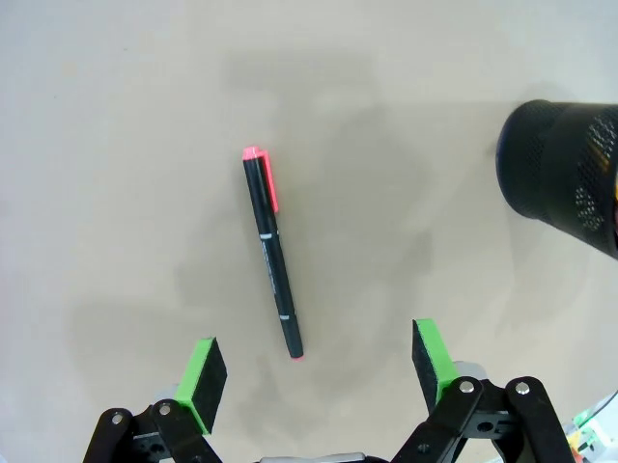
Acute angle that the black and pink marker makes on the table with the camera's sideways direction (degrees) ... 80
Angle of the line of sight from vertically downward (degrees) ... 17
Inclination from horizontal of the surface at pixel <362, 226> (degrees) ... 0
